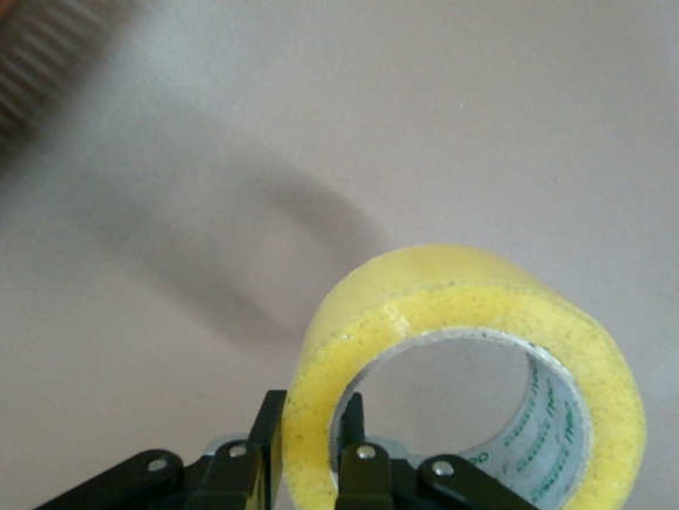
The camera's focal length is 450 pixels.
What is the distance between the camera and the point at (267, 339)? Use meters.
0.313 metres
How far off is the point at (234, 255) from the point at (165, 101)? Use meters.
0.107 metres
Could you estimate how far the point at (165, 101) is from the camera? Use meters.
0.288 metres
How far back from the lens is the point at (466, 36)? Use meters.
0.295 metres
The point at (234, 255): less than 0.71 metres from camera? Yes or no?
yes
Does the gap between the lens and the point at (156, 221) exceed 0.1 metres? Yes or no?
yes
